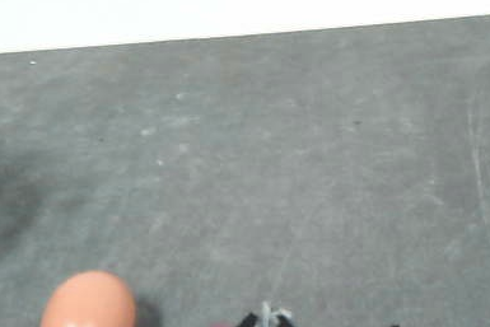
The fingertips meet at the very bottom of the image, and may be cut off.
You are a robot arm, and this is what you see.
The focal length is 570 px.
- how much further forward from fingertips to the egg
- 116 mm.
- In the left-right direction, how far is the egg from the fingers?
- Left 84 mm.
